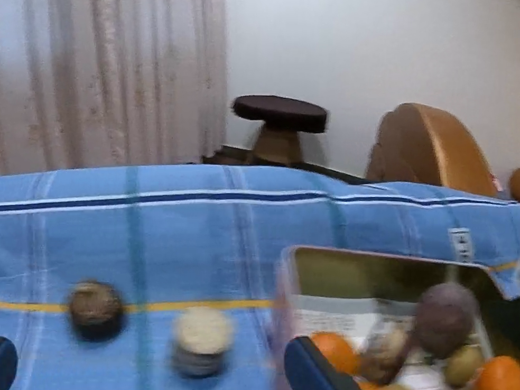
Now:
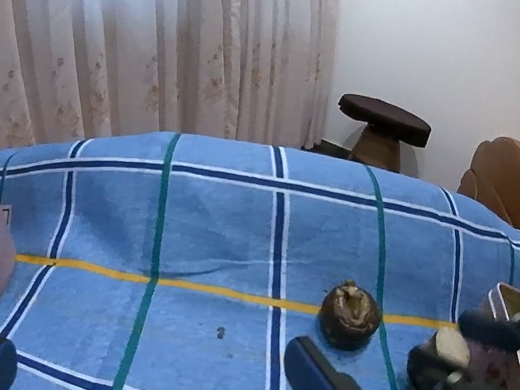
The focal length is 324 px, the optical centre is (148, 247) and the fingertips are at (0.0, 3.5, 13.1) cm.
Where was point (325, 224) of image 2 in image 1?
[72, 232]
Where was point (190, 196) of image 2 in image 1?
out of view
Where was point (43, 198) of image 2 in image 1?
out of view
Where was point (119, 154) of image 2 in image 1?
out of view
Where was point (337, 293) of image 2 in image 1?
[74, 291]
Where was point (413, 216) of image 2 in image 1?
[177, 202]
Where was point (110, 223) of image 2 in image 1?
out of view
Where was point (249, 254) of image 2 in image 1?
[13, 270]
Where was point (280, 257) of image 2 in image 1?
[36, 268]
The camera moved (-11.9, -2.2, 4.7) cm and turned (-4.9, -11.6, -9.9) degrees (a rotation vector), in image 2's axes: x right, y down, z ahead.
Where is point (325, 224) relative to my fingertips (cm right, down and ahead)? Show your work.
In image 1: (72, 232)
Lens distortion: too large to triangulate
Depth ≈ 19.1 cm
Right of the camera ≈ 11.7 cm
Down from the camera ≈ -1.5 cm
From the fingertips = (right, down, depth) − fingertips = (11.7, -1.5, 19.1) − (0.0, 3.5, 13.1) = (11.7, -5.0, 6.0) cm
Between the fingers? no
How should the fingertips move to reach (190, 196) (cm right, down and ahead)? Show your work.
In image 1: out of view, so can't triangulate
Depth ≈ 21.1 cm
Right of the camera = (x − centre x) × depth / focal length = (190 − 148) × 21.1 / 324 = 2.7 cm
Down from the camera = (y − centre y) × depth / focal length = (196 − 247) × 21.1 / 324 = -3.3 cm
From the fingertips = (right, down, depth) − fingertips = (2.7, -3.3, 21.1) − (0.0, 3.5, 13.1) = (2.7, -6.8, 8.0) cm
Between the fingers? no
